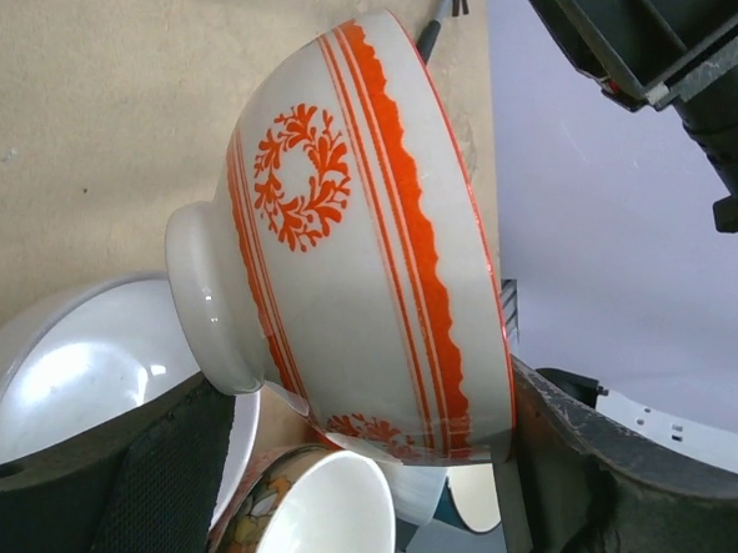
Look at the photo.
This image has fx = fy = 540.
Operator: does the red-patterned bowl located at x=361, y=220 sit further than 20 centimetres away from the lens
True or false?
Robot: False
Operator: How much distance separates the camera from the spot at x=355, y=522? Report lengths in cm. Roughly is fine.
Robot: 29 centimetres
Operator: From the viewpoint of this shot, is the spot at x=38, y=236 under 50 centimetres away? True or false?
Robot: True
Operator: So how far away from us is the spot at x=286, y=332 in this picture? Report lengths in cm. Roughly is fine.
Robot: 10 centimetres
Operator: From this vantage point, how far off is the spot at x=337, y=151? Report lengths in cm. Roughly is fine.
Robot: 9 centimetres
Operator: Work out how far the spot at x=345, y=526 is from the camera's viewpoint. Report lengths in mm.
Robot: 292 millimetres
